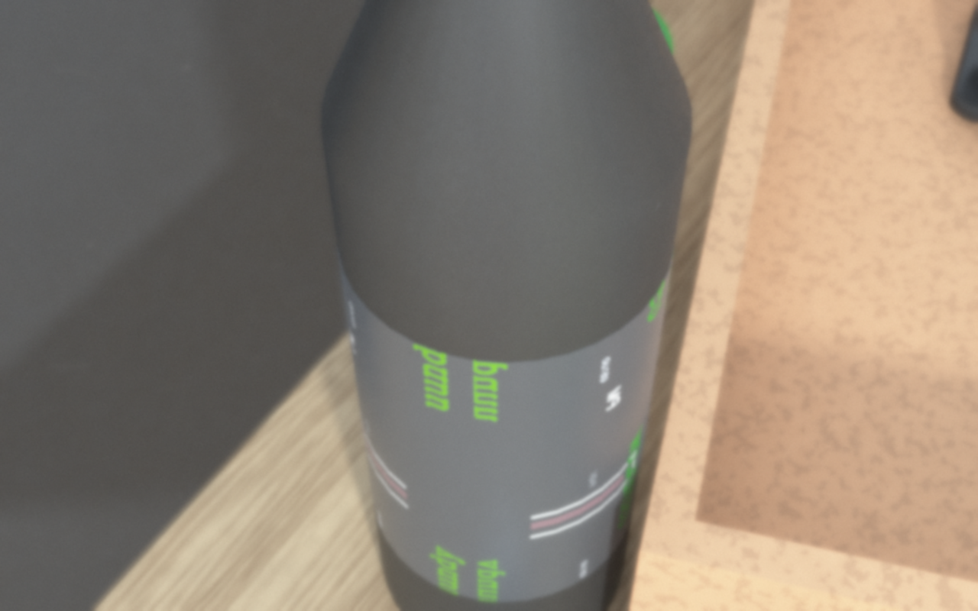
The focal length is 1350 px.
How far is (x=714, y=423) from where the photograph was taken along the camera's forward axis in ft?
1.454

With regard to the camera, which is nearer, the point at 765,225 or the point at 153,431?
the point at 765,225

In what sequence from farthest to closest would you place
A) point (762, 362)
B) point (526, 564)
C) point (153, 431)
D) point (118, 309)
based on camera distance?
point (153, 431) > point (118, 309) > point (762, 362) > point (526, 564)

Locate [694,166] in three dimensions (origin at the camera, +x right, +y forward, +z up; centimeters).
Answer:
(8.0, 52.3, 5.4)

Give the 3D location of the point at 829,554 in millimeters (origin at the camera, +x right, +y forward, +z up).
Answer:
(84, 333, -61)

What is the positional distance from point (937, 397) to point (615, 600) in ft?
0.433

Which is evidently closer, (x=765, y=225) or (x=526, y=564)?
(x=526, y=564)

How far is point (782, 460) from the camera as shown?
43.4 cm

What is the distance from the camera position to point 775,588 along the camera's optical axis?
1.086 ft

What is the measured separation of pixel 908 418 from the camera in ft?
1.457

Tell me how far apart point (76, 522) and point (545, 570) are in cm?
45.3

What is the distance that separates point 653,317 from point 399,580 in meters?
0.134

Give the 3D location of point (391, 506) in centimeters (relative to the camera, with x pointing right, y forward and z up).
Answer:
(-2.6, 35.4, -5.3)

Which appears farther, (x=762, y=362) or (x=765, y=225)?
(x=765, y=225)

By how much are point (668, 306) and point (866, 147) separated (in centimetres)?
11.2

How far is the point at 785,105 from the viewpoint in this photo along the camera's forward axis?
1.763ft

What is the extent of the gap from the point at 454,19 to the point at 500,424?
100mm

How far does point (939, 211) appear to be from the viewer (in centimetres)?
50.1

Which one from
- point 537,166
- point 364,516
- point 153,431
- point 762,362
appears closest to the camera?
point 537,166

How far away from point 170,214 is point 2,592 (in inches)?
8.59

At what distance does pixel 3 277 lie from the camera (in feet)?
1.960

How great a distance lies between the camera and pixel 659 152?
0.846ft

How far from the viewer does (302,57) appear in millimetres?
724
